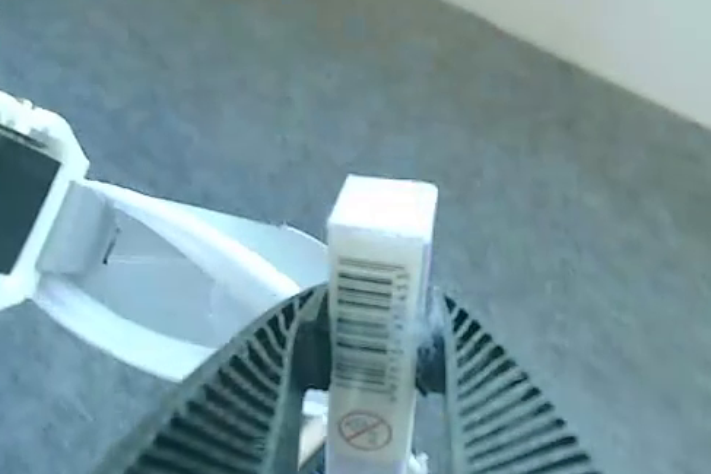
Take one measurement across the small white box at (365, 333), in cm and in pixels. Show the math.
True span ≈ 1.7 cm
Edges: (330, 331), (425, 337)
Span in pixels = sqrt((425 - 330)^2 + (337 - 331)^2) = 95 px
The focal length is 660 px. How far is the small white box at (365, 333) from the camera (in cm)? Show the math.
Depth = focal length * true span / span in pixels = 660 * 1.7 / 95 = 11.8 cm
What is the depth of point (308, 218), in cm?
43.6
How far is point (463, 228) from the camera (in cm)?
43.4
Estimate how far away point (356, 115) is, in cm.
50.1
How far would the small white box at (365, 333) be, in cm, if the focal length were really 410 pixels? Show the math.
Depth = focal length * true span / span in pixels = 410 * 1.7 / 95 = 7.3 cm
